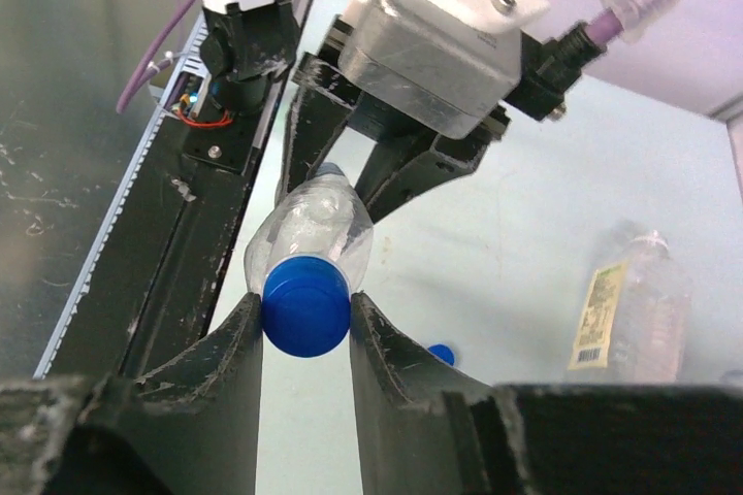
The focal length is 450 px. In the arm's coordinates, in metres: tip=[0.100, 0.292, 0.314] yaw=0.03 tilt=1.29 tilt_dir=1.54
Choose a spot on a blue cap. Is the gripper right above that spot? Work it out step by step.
Blue cap: pixel (305, 305)
Where the gripper would land: (307, 301)
Gap right in the picture ≈ -0.002 m
Gap up in the picture ≈ -0.005 m
Picture right, in the arm's axes = (cos(yaw), sin(yaw)) = (cos(0.03), sin(0.03)) = (1.000, 0.030)
Picture up, in the arm's axes = (-sin(yaw), cos(yaw)) = (-0.030, 1.000)
Move = gap right * picture right + gap up * picture up = -0.002 * (1.000, 0.030) + (-0.005) * (-0.030, 1.000) = (-0.002, -0.005) m
Goal = tip + move = (0.100, 0.292) + (-0.002, -0.005) = (0.098, 0.287) m
Distance to move = sqrt((-0.002)^2 + (-0.005)^2) = 0.005 m
Lined up (within 0.02 m)? 0.005 < 0.02, so yes
